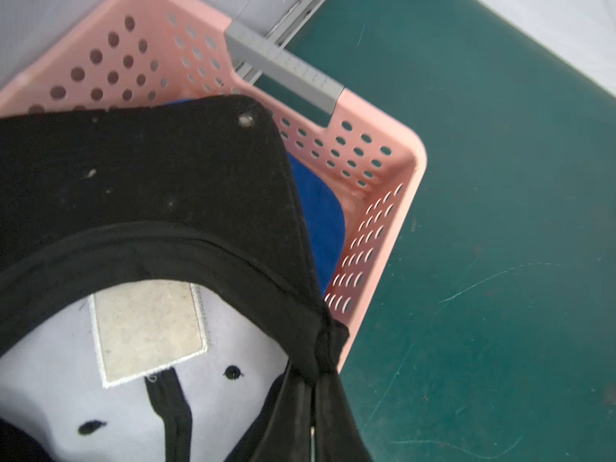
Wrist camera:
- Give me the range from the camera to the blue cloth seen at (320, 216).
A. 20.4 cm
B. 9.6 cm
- A. 20.4 cm
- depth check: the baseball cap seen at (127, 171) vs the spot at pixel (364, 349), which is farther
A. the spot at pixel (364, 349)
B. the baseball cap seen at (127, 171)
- A. the spot at pixel (364, 349)
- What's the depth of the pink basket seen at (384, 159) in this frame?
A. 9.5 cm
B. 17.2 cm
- B. 17.2 cm
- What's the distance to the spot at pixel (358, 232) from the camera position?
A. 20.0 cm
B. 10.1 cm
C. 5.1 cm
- A. 20.0 cm
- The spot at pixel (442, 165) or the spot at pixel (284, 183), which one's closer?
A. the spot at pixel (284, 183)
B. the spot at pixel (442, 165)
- A. the spot at pixel (284, 183)
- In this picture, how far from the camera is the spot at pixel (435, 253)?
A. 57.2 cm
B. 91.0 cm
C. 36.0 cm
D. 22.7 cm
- D. 22.7 cm
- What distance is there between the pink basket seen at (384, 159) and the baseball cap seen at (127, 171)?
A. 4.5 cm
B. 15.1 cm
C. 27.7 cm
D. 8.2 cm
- B. 15.1 cm
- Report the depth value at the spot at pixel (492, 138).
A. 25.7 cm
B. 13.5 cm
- A. 25.7 cm
